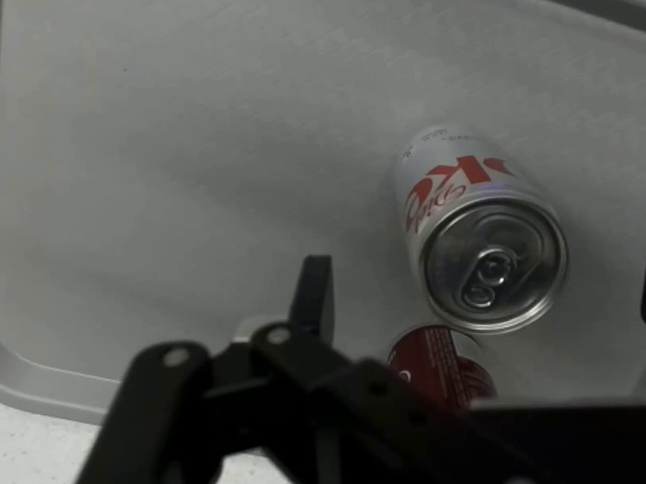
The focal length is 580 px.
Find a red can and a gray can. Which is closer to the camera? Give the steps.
Red can: pixel (436, 354), depth ≈ 30.3 cm
Gray can: pixel (482, 231), depth ≈ 19.7 cm
Compare the depths: 19.7 < 30.3
Answer: gray can
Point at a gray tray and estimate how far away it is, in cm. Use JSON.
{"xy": [217, 72], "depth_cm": 27.4}
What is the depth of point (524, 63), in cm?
28.0
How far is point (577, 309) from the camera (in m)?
0.334
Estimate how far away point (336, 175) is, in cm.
29.7
